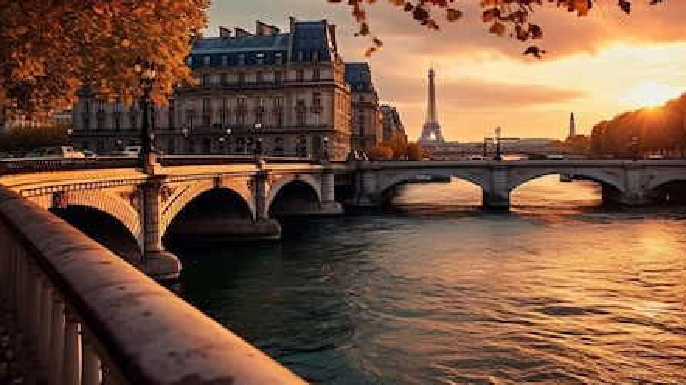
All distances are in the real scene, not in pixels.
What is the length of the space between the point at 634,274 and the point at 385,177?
41.3m

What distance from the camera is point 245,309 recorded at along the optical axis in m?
24.8

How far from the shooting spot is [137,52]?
68.7ft

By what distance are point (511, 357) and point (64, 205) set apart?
12.8 metres

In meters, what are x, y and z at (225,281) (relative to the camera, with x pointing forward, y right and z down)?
(29.99, -4.94, 3.76)

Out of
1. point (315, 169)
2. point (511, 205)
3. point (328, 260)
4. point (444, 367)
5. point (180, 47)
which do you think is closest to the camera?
point (444, 367)

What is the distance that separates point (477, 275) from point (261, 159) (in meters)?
20.0

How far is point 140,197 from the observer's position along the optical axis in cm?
2763

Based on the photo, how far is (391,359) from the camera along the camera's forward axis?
1867cm

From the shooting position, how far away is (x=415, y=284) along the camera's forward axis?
2780 centimetres

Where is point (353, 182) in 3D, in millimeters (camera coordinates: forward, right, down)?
(70671, 1046, -1034)

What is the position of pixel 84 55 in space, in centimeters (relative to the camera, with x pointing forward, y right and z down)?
(2189, -803, -428)

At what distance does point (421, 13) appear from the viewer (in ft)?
21.1

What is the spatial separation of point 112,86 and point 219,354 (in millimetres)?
23654

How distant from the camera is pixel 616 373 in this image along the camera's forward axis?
56.2 ft

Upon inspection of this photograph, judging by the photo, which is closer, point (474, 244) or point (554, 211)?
point (474, 244)

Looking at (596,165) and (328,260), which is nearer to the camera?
(328,260)

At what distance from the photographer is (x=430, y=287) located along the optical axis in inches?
1068

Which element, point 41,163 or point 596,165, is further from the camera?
point 596,165

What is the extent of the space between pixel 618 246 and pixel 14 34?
108 feet

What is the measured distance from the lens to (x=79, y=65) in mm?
24075

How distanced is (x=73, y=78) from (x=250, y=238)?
18.4 metres

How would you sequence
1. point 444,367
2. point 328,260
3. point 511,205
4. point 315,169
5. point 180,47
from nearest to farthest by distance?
point 444,367, point 180,47, point 328,260, point 315,169, point 511,205
